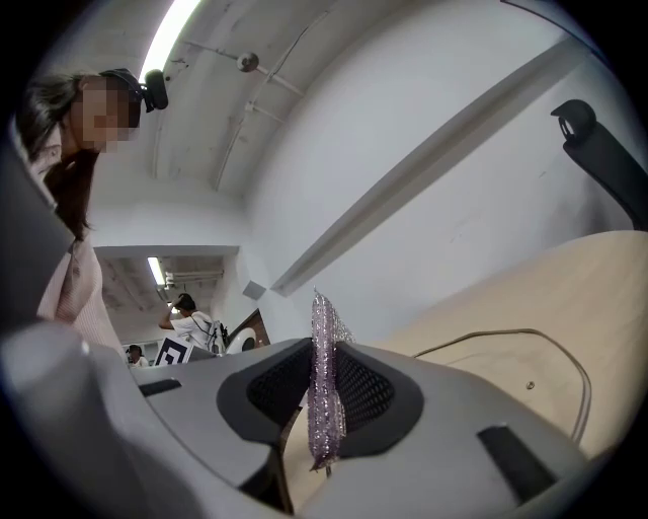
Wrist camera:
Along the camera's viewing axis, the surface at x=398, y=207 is 86 cm out.
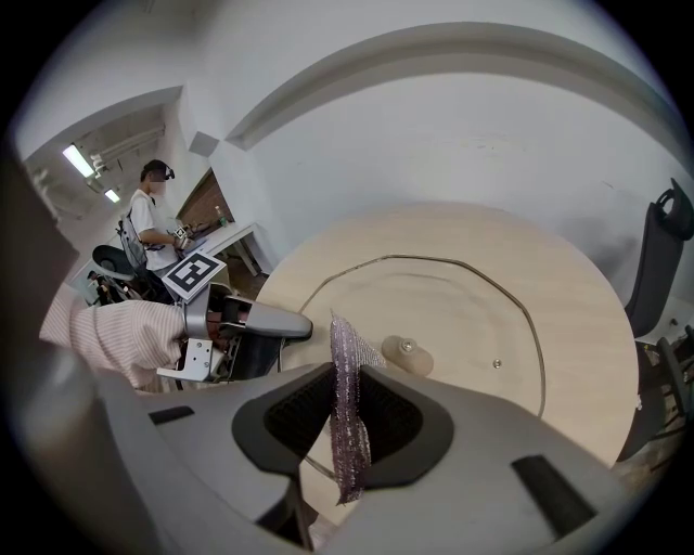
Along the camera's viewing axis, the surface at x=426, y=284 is 31 cm out.
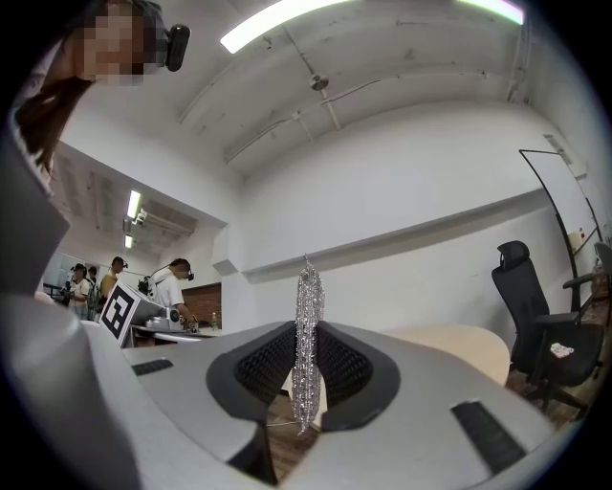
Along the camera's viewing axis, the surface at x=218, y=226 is 183 cm out.
